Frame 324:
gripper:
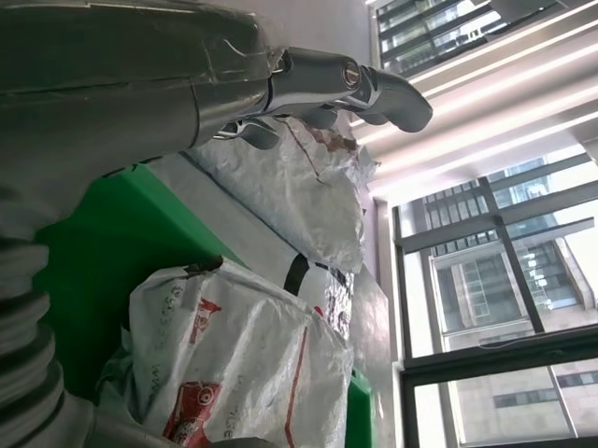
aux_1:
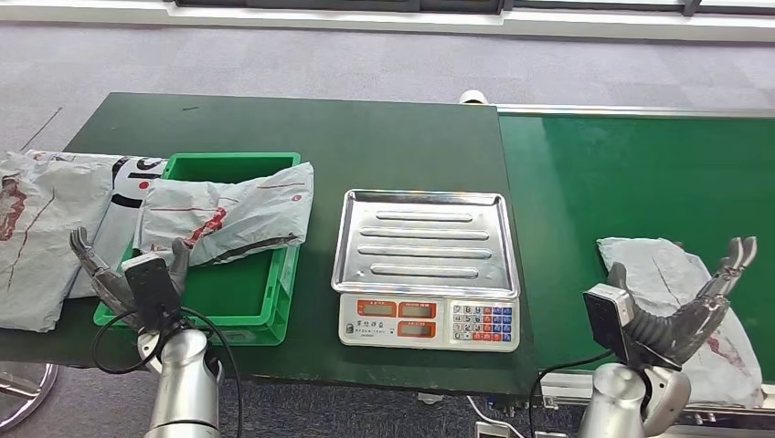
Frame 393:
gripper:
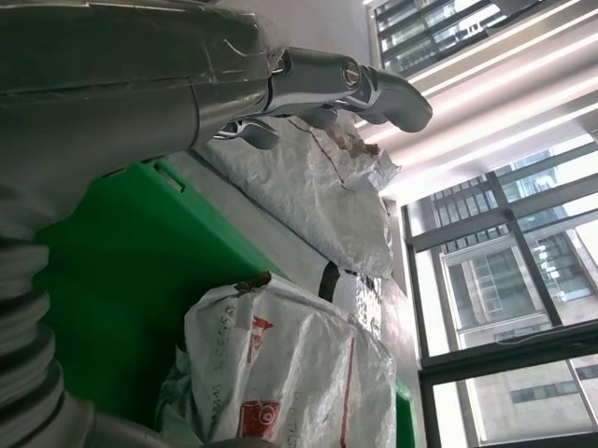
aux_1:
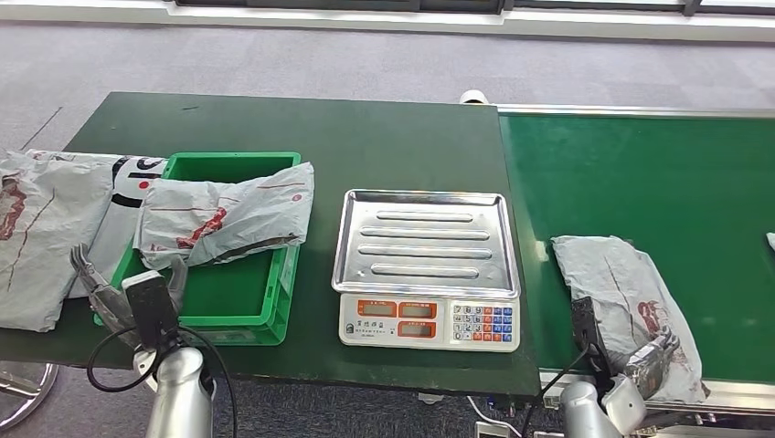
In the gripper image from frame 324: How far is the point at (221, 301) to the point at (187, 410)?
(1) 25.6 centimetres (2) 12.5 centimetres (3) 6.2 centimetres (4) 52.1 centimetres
3
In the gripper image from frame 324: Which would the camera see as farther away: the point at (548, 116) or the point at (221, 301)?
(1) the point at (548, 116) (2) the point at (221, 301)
1
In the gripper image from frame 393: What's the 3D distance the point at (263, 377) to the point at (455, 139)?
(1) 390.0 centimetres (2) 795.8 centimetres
1
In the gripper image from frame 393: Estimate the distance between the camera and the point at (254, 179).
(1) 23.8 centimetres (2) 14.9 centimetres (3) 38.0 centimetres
3
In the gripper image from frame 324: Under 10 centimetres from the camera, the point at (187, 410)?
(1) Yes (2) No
2
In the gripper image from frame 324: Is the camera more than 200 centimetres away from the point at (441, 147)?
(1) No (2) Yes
2
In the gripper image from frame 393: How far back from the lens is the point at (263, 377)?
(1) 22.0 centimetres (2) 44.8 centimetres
1
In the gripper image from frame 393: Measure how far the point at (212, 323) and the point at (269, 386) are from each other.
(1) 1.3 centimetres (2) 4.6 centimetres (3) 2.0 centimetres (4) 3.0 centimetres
2
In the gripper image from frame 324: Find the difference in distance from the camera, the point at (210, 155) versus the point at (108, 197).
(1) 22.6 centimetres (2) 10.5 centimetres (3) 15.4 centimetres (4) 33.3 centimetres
3
